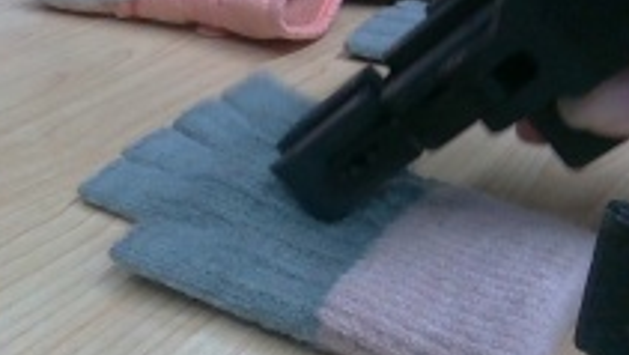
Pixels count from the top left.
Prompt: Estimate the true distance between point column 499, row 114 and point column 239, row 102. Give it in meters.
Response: Close to 0.130 meters.

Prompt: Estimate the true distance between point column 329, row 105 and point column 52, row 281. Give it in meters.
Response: Close to 0.102 meters.

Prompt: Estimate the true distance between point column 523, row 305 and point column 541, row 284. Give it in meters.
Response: Close to 0.011 meters.

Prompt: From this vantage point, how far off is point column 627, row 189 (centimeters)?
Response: That's 25.6 centimeters.

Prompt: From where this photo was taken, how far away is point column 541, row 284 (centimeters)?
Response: It's about 17.5 centimeters away.

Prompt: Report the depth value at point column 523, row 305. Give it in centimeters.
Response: Roughly 16.8 centimeters.

